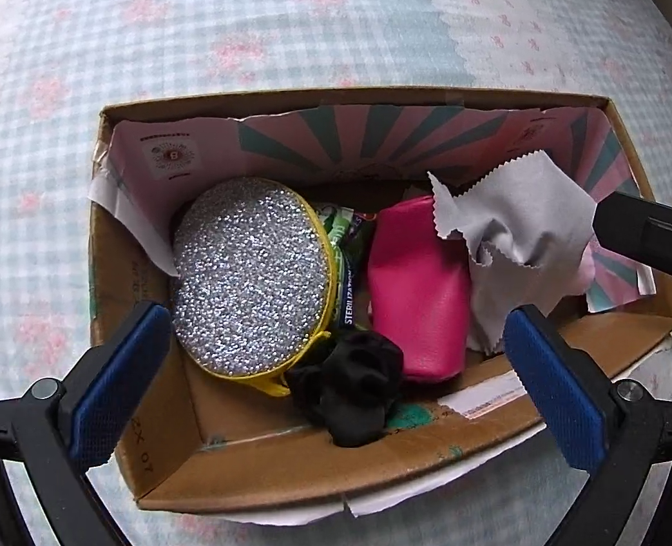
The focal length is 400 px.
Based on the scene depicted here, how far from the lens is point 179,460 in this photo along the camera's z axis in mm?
171

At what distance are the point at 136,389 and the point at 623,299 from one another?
297 mm

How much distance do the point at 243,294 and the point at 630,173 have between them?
257mm

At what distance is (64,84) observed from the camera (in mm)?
247

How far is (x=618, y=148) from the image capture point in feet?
0.706

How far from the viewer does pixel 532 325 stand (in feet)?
0.335

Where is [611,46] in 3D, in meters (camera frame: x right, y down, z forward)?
(0.367, -0.274, 0.364)

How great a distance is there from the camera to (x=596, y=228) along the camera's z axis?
0.112m

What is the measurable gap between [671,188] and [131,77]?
1.858 feet

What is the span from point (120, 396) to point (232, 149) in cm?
14.3

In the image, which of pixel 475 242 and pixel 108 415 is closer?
pixel 108 415

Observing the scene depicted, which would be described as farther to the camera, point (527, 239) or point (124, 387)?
point (527, 239)

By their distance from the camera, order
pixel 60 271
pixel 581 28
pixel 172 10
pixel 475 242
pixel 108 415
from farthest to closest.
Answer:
1. pixel 581 28
2. pixel 172 10
3. pixel 60 271
4. pixel 475 242
5. pixel 108 415

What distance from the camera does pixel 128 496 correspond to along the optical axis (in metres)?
0.206

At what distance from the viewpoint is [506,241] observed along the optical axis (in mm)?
204

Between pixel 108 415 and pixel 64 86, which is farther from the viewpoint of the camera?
pixel 64 86

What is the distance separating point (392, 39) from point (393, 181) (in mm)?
143

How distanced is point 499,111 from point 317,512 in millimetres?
222

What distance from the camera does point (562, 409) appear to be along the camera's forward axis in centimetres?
8.3

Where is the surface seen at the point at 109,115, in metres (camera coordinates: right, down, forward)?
(-0.105, -0.067, 0.151)

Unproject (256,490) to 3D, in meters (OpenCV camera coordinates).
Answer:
(-0.031, 0.087, 0.138)

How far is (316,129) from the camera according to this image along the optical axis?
7.70 inches

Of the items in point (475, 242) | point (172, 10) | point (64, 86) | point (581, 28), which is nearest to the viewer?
point (475, 242)
